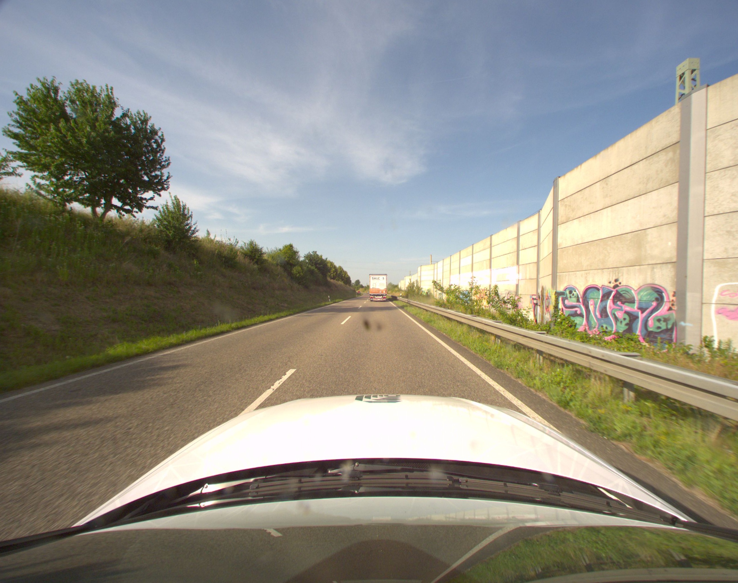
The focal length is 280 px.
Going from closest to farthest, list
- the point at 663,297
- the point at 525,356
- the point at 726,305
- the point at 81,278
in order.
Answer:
the point at 525,356, the point at 726,305, the point at 663,297, the point at 81,278

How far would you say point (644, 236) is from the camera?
7.80 meters

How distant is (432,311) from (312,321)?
6616 mm

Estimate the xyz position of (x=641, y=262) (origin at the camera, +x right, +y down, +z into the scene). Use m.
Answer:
(7.67, -0.78, 7.94)

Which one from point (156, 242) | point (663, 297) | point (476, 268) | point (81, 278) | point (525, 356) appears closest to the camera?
point (525, 356)

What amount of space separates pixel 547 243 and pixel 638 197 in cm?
613

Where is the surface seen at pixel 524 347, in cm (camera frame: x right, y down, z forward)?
(332, 126, 610)

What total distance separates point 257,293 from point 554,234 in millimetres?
22387

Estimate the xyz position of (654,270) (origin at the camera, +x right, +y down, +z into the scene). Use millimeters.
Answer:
(7623, -514, 7515)

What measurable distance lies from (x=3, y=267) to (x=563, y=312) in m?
19.7

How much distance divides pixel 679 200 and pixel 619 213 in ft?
6.03

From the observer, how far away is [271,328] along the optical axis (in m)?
11.6

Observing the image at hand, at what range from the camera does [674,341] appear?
6.68 m

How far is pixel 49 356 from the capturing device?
23.0 feet

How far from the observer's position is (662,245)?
24.0 feet

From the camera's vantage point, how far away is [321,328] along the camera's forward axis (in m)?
11.6

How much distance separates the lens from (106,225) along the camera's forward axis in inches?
599

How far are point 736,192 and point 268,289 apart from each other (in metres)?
29.3

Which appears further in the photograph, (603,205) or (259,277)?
(259,277)

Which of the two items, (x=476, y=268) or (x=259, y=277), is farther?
(x=259, y=277)

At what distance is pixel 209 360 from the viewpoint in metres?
6.18

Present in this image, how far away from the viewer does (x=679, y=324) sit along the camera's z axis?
686cm
